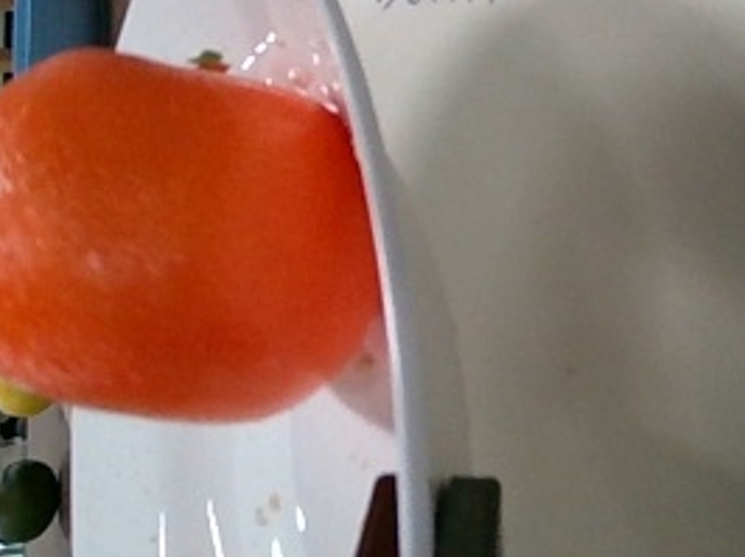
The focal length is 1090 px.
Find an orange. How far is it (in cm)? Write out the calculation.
Location: (155, 250)
Edges: (128, 409), (196, 71)
Size in the image = √((196 − 128)² + (409 − 71)²) = 345 px
True size ≈ 6.1 cm
Depth = focal length × true size / size in the image = 1090 × 6.1 / 345 = 19.3 cm
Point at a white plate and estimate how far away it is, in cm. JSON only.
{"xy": [200, 522], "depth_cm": 26.5}
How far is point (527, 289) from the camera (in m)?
0.241
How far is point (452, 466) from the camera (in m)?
0.152
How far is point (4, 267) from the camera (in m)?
0.178
